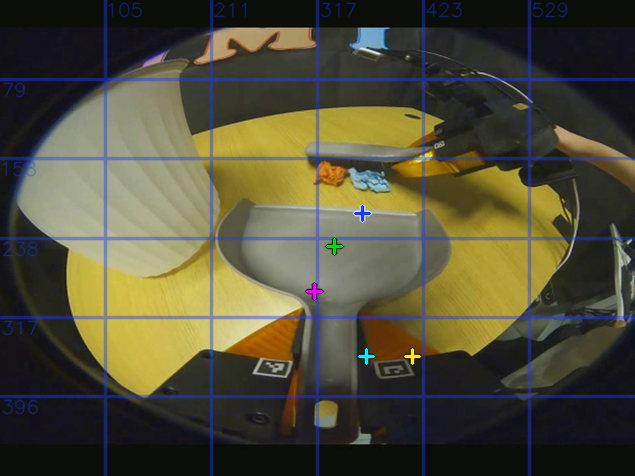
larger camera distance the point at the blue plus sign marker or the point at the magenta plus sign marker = point at the blue plus sign marker
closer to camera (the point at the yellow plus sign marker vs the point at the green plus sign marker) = point at the yellow plus sign marker
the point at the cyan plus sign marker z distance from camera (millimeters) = 81
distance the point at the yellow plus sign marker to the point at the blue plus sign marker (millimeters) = 165
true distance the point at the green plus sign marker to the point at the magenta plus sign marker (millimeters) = 52
